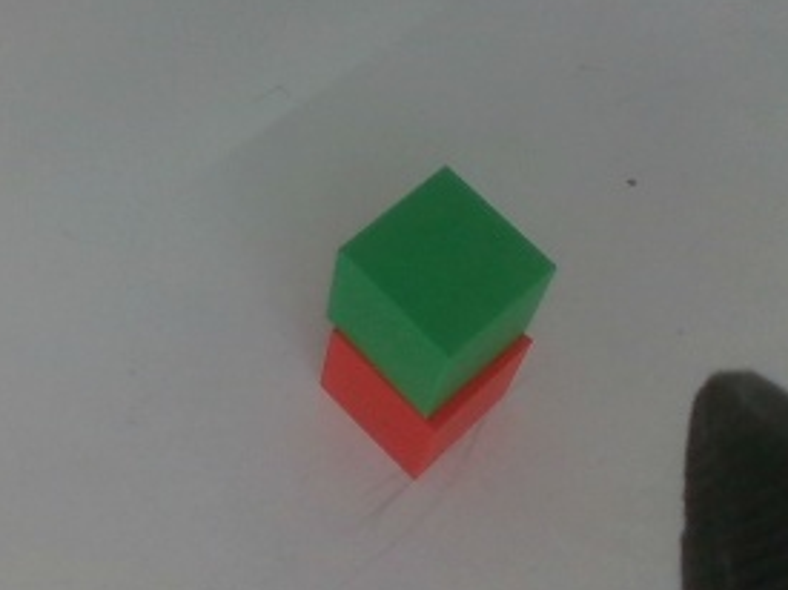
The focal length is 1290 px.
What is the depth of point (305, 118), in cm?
57.3
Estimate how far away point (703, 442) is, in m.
0.11
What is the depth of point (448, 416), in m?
0.44
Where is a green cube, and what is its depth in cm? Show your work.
Position in the image: (439, 273)
Edges: (365, 352), (505, 221)
Size in the image = sqrt((505 - 365)^2 + (352 - 221)^2) = 192 px
Physical size: about 6.6 cm
Depth = focal length * physical size / size in the image = 1290 * 6.6 / 192 = 44.3 cm
